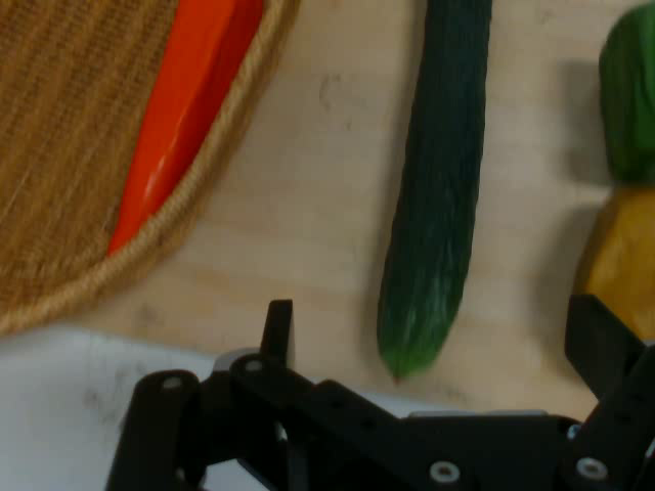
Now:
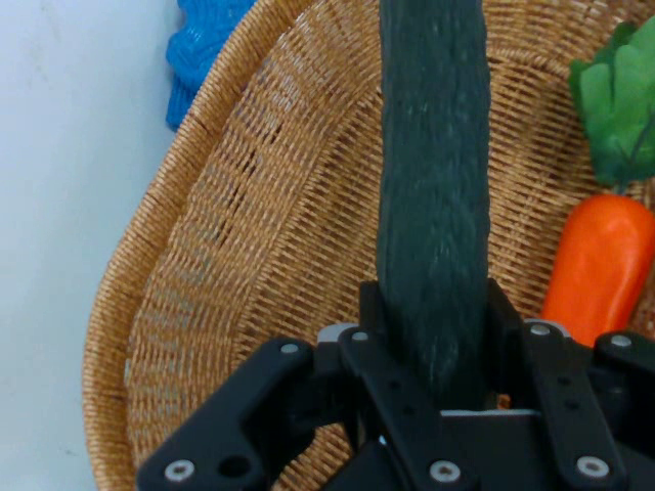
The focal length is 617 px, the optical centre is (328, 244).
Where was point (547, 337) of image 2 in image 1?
on the gripper
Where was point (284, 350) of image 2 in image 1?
on the gripper
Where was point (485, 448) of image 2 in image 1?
on the gripper
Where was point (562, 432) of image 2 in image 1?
on the gripper
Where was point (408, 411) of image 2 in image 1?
on the gripper
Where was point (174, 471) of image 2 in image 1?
on the gripper
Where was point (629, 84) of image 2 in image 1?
out of view
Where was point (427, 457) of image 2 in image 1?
on the gripper
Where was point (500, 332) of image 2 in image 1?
on the gripper
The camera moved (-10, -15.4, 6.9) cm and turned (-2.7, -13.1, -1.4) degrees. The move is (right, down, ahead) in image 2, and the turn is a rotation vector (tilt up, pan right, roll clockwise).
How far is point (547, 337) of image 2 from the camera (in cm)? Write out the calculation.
In image 1: it moves with the camera, so can't triangulate
Depth by eye ≈ 14.1 cm
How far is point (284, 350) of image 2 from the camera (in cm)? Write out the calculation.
In image 1: it moves with the camera, so can't triangulate
Depth by eye ≈ 14.5 cm
